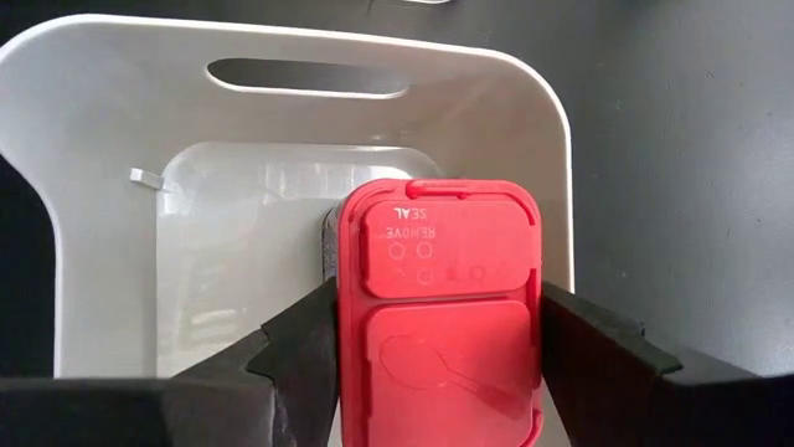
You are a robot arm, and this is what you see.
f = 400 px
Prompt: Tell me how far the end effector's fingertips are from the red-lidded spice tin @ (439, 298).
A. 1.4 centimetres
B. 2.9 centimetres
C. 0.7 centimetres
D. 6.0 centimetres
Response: B

